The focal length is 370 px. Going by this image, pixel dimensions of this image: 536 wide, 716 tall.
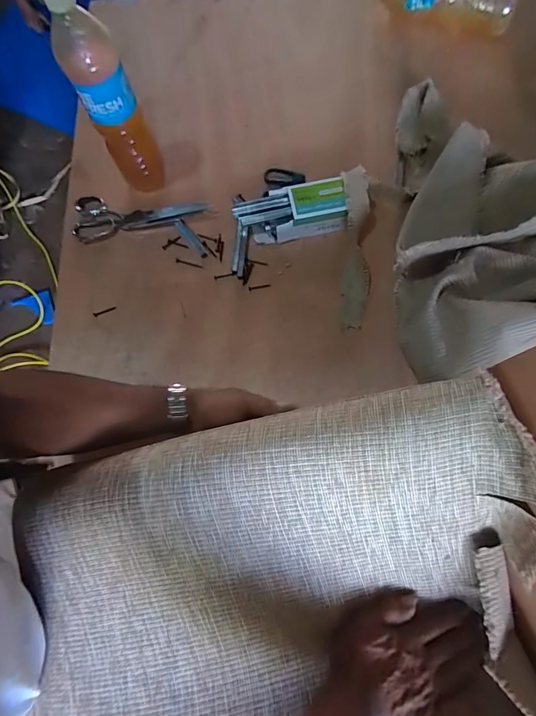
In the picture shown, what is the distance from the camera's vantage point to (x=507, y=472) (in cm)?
32.4

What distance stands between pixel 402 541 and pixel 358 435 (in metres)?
0.127

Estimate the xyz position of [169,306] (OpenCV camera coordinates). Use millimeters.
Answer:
(-161, -83, 607)

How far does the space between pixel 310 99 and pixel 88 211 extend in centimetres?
54.4

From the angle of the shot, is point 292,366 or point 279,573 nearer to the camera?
point 279,573

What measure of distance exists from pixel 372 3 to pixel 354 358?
677 mm

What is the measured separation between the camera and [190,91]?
803mm

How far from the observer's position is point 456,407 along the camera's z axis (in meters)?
0.335

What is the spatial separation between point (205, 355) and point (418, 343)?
0.336 m

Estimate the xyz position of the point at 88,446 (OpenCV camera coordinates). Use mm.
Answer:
(-202, 100, 414)

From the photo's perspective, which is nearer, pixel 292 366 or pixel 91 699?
pixel 91 699

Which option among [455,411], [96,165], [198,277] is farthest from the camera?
[96,165]

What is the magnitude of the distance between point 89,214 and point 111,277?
0.133 meters

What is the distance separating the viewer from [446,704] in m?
0.347

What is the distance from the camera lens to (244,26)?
761 millimetres

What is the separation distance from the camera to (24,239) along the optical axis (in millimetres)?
1433

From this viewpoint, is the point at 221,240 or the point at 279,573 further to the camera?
the point at 221,240

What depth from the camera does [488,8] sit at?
66.1cm

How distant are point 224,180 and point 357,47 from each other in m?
0.399

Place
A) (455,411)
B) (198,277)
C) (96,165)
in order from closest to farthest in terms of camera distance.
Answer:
(455,411) → (198,277) → (96,165)

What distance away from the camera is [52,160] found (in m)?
1.547

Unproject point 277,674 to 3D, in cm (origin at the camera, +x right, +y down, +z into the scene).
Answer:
(1.0, 31.7, 35.7)

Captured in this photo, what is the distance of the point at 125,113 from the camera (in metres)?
0.534
